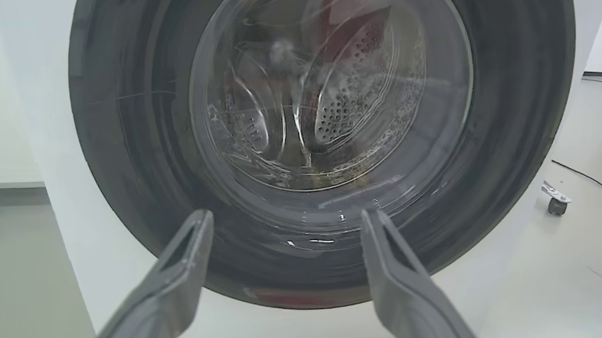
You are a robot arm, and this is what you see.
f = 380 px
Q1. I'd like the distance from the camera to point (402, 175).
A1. 474mm

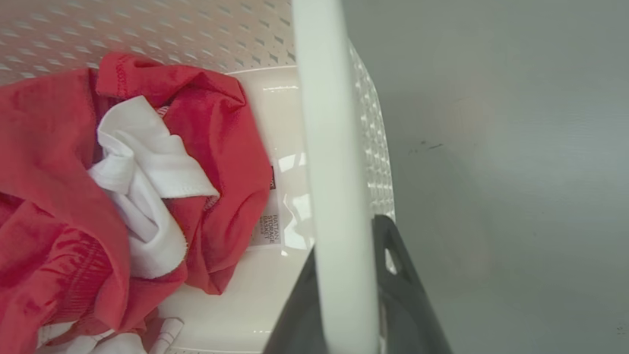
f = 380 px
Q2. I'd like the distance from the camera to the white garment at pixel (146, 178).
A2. 202mm

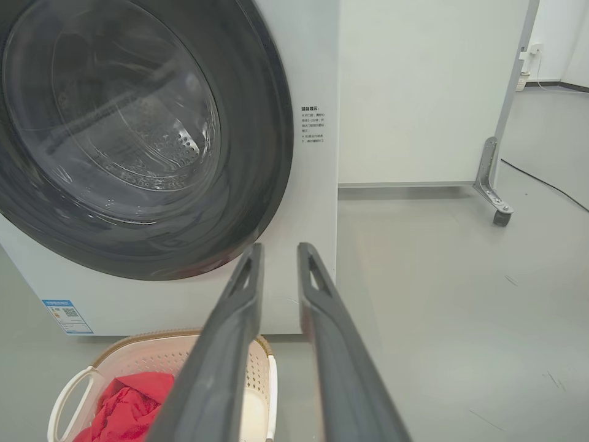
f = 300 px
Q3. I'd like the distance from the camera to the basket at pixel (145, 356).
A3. 490mm

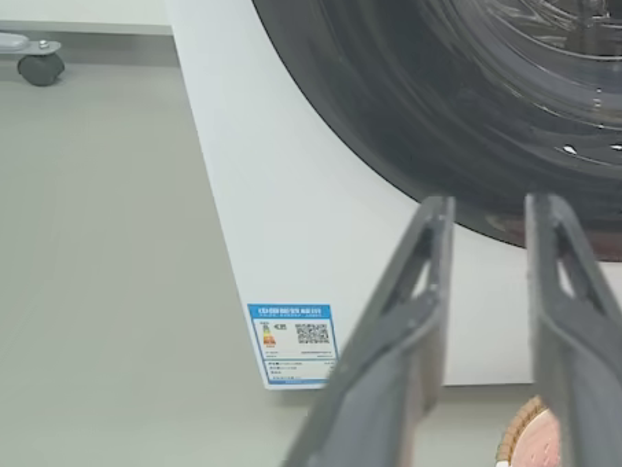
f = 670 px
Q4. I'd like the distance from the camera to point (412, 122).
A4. 432mm

